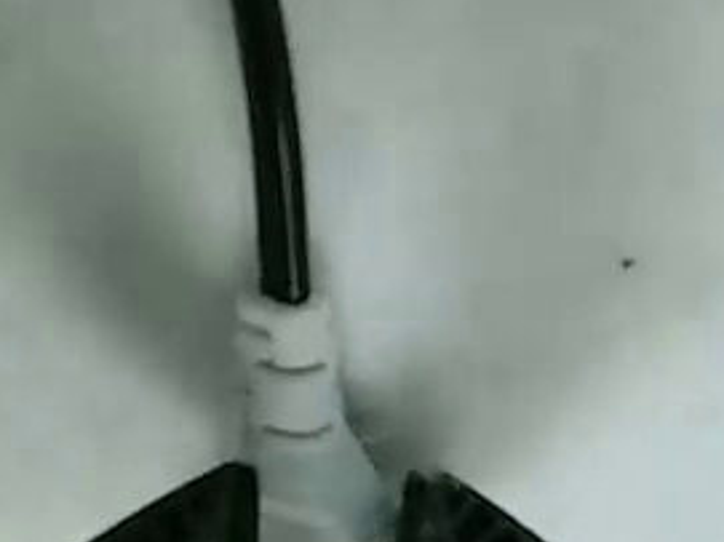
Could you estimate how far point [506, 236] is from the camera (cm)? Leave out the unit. 11
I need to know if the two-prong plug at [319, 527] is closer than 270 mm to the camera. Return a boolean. True
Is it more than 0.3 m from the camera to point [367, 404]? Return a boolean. False
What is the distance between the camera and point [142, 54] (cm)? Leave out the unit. 10
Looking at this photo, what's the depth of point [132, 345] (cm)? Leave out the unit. 12
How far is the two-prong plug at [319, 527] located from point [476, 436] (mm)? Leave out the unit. 19
